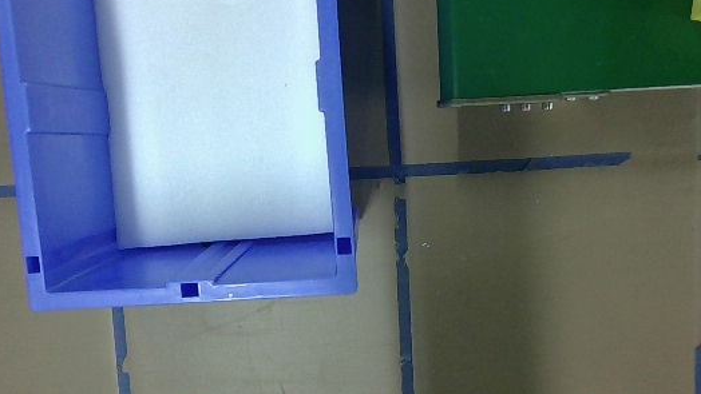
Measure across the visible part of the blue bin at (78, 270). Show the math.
Physical span: about 19.9 cm
Opposite edges: (6, 96), (340, 72)
Span in the image = sqrt((340 - 6)^2 + (96 - 72)^2) = 335 px
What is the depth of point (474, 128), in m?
0.492
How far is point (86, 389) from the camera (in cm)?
53.4
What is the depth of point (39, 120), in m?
0.381
